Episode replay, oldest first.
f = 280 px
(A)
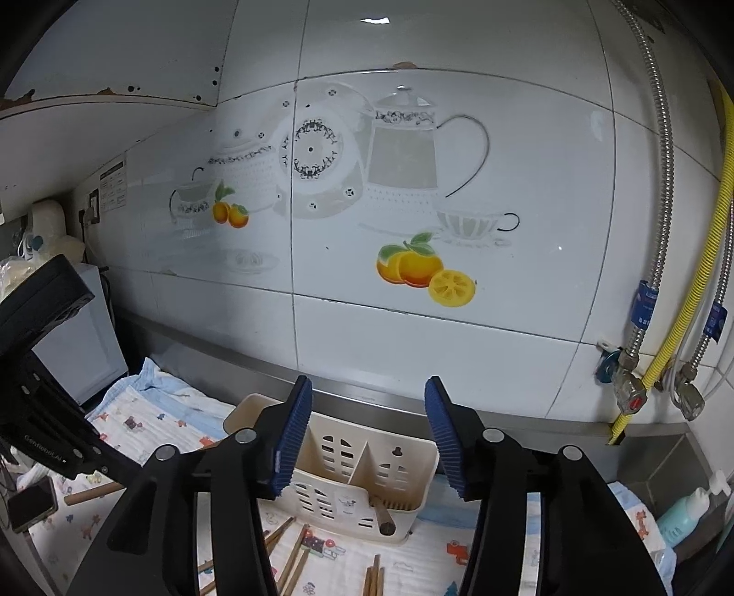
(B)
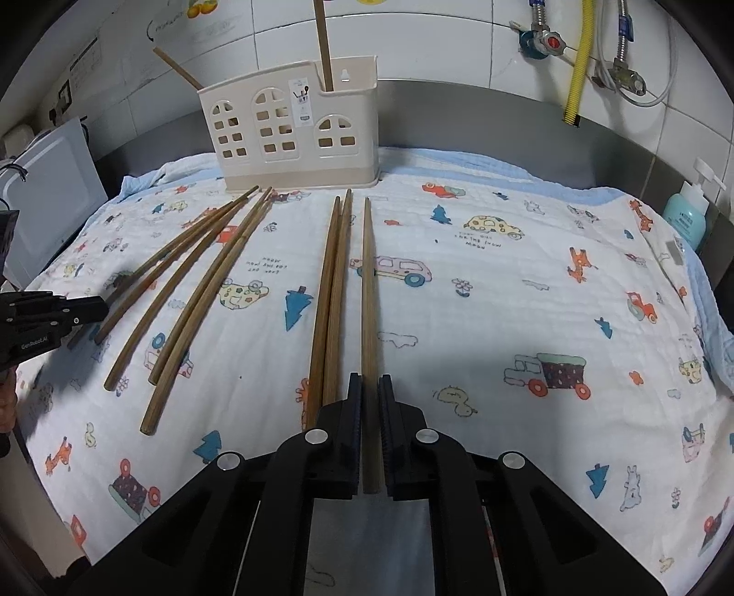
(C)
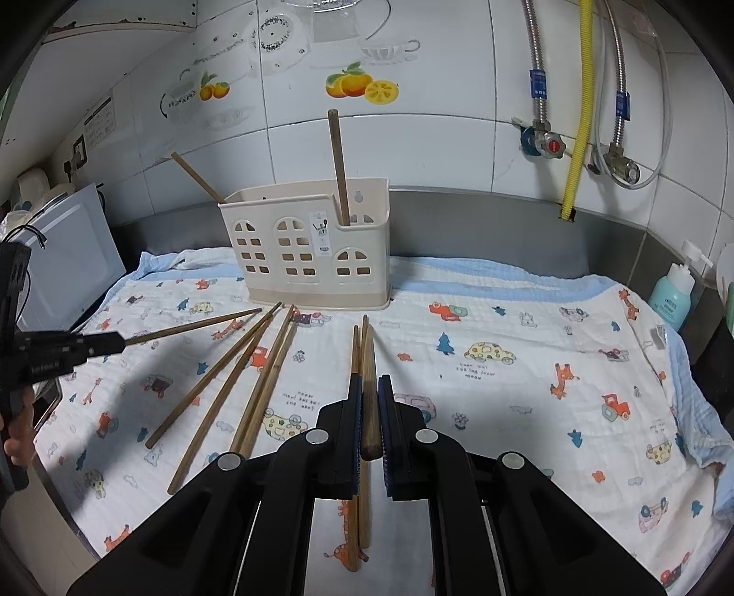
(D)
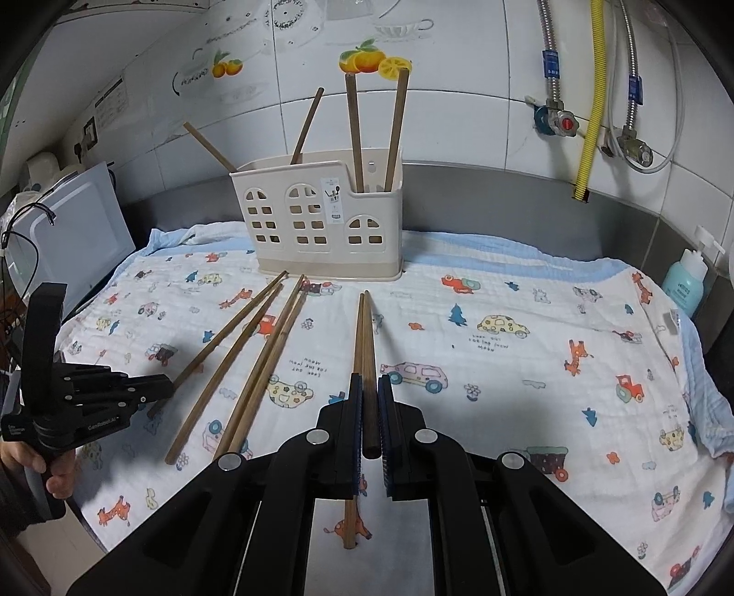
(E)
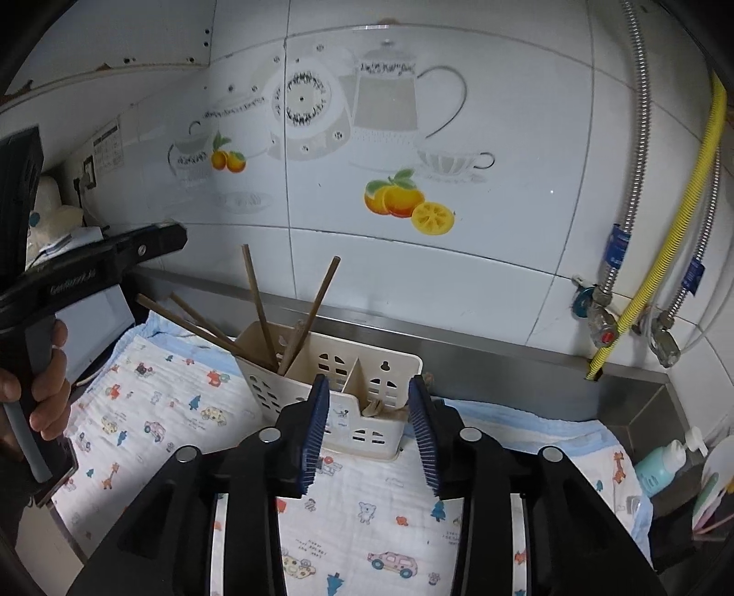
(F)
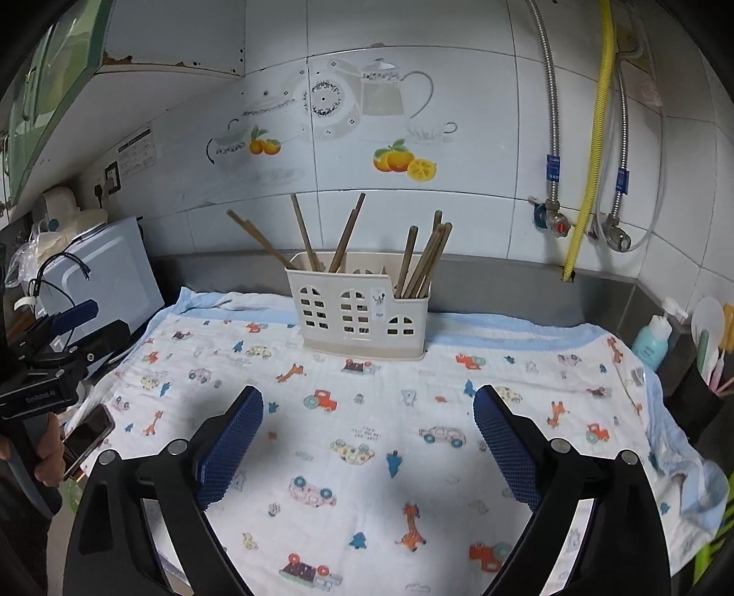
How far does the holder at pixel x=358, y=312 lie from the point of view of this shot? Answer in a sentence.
The holder at pixel x=358, y=312 has a depth from the camera of 38.2 centimetres.

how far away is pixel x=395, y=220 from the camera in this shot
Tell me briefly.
The depth of pixel x=395, y=220 is 45.7 centimetres.

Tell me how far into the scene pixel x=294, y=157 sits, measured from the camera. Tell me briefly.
Pixel x=294, y=157 is at a depth of 42.3 centimetres.

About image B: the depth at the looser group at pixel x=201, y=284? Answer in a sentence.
The scene depth at the looser group at pixel x=201, y=284 is 18.6 centimetres.

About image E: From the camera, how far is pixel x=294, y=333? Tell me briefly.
Looking through the camera, pixel x=294, y=333 is about 30.7 centimetres away.

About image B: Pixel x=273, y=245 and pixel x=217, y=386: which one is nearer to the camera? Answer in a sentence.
Of pixel x=273, y=245 and pixel x=217, y=386, the shallower in depth is pixel x=217, y=386.

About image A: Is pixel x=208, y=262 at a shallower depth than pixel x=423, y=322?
no

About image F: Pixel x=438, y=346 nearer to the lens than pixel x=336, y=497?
no

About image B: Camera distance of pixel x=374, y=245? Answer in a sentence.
Seen from the camera, pixel x=374, y=245 lies at a depth of 20.9 centimetres.

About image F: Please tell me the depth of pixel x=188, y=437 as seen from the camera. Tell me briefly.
The scene depth at pixel x=188, y=437 is 30.0 centimetres.

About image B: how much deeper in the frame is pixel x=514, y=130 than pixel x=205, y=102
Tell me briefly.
Relative to pixel x=205, y=102, pixel x=514, y=130 is further back by 7.7 centimetres.

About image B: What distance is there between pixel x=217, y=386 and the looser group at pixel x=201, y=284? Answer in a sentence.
The looser group at pixel x=201, y=284 lies at a distance from pixel x=217, y=386 of about 8.8 centimetres.

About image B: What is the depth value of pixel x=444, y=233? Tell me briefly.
Pixel x=444, y=233 lies at roughly 21.7 centimetres from the camera.

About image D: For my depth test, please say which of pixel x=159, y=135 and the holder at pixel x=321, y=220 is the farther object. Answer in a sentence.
Of the pair pixel x=159, y=135 and the holder at pixel x=321, y=220, the one farther out is pixel x=159, y=135.

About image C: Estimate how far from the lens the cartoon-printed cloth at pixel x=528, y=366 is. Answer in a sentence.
The range from the camera to the cartoon-printed cloth at pixel x=528, y=366 is 25.0 centimetres.

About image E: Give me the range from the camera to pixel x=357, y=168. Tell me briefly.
The z-distance from the camera to pixel x=357, y=168 is 27.8 centimetres.

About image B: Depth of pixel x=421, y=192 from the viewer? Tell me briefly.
The distance between the lens and pixel x=421, y=192 is 26.8 centimetres.

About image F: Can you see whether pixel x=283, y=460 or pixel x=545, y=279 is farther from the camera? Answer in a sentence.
Between pixel x=283, y=460 and pixel x=545, y=279, the more distant from the lens is pixel x=545, y=279.

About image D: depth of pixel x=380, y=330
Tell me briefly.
Pixel x=380, y=330 sits 26.9 centimetres from the camera.

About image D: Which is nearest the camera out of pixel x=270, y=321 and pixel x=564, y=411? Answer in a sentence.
Comparing pixel x=270, y=321 with pixel x=564, y=411, the nearer to the camera is pixel x=564, y=411.

